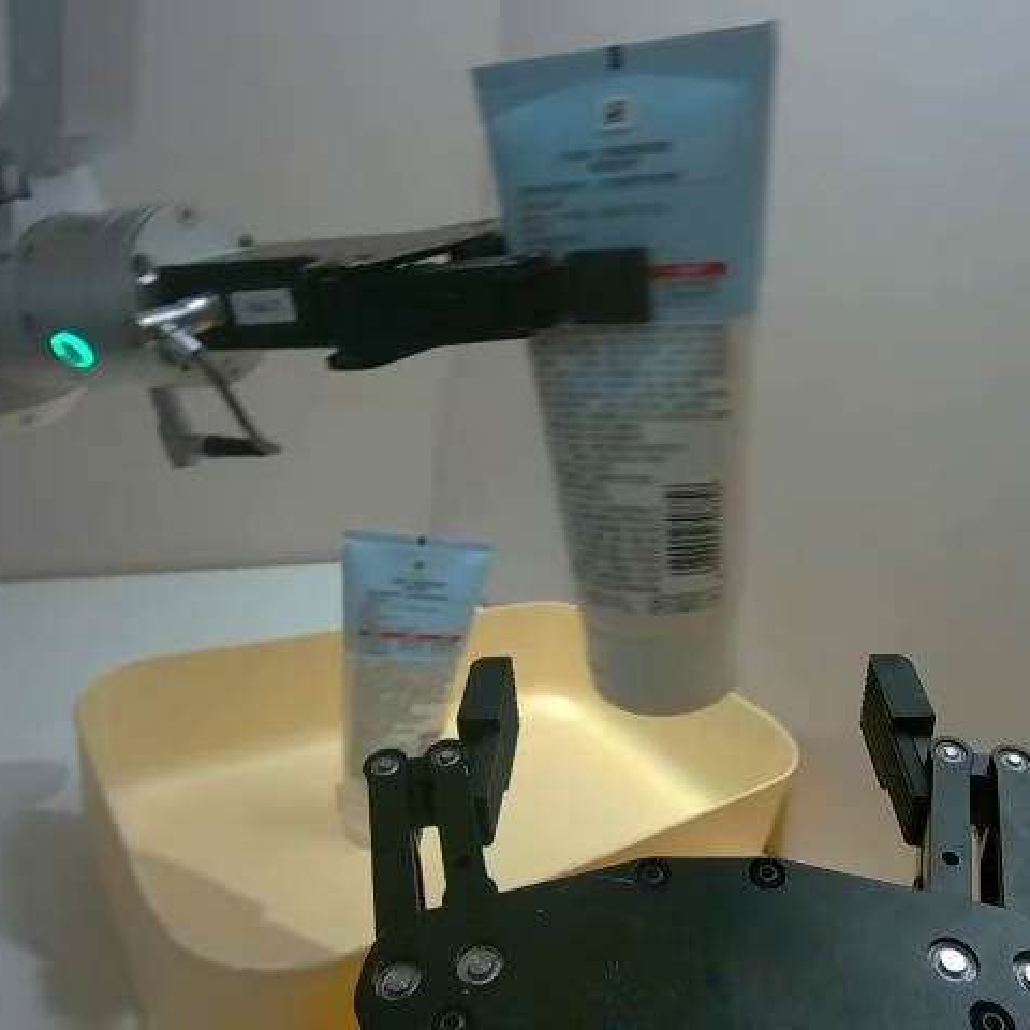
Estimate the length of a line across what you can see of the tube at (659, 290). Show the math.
Real size ≈ 17.1 cm
Edges: (623, 47), (721, 697)
Size in pixels = √((721 − 623)² + (697 − 47)²) = 657 px
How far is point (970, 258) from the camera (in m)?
0.42
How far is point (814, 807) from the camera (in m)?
0.51
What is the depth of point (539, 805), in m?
0.53
